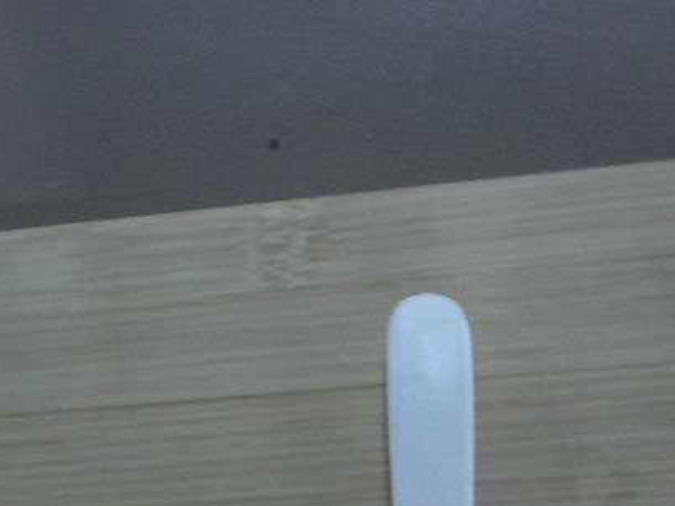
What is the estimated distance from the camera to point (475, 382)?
161 millimetres

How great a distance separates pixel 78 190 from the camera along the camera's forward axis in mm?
186

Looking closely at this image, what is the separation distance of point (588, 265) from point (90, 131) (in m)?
0.12

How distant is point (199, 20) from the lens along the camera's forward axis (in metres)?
0.18

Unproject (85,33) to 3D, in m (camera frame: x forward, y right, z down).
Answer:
(0.186, -0.061, -0.053)

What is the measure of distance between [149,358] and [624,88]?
12.3 centimetres

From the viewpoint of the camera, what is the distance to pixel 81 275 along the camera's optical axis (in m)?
0.17

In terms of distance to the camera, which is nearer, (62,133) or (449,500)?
(449,500)

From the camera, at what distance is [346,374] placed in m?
0.16

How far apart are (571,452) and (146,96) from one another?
0.13 m

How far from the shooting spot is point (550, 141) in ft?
0.58

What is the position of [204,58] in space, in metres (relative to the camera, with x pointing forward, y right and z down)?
(0.184, -0.032, -0.047)

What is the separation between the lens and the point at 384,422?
6.40 inches

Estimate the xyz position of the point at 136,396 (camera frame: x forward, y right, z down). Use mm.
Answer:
(167, -44, 31)

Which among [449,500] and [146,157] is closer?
[449,500]

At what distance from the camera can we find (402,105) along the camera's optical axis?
0.592ft

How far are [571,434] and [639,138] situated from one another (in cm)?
6.9

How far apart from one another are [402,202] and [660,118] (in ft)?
0.21

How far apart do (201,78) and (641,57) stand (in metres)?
0.10

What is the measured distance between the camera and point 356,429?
0.535 feet

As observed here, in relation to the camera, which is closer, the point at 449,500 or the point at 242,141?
the point at 449,500
